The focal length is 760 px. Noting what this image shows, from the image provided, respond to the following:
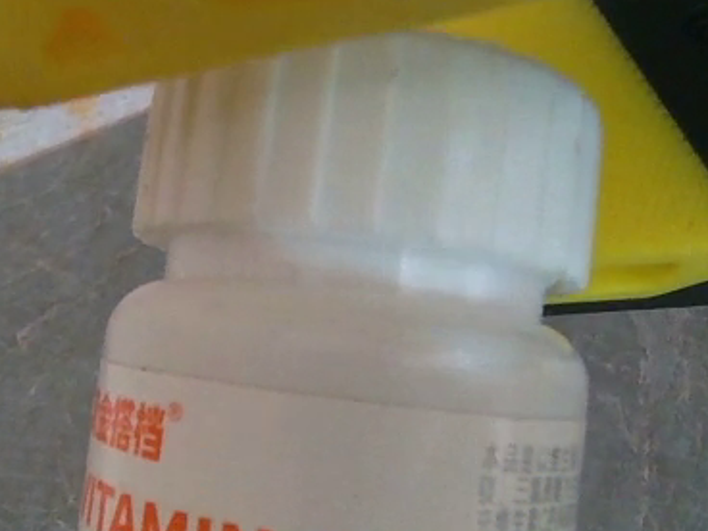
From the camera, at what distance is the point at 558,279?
6.5 centimetres

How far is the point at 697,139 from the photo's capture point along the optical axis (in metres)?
0.09

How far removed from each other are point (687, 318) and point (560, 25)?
0.43 m

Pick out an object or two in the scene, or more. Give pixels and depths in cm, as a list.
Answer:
- ribbed cap [370,176]: 5.6 cm

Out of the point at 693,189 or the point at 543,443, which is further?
the point at 693,189

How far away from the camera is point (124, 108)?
1.974 ft

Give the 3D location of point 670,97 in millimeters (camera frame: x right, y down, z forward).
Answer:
(37, -20, 94)

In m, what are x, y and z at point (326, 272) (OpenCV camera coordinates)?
(-0.002, 0.001, 0.057)

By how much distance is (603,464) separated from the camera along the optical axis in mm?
386

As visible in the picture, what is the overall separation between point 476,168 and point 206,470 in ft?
0.10

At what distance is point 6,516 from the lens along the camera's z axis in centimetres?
32.1

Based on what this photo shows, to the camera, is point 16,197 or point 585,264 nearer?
point 585,264

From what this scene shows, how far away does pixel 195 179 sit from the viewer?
0.06 meters

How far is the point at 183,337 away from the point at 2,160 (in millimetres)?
543

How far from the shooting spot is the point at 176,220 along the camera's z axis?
0.06 m

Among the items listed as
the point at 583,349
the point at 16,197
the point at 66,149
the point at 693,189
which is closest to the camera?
the point at 693,189

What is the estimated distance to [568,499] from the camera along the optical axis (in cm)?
6.4

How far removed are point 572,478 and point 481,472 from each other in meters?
0.01
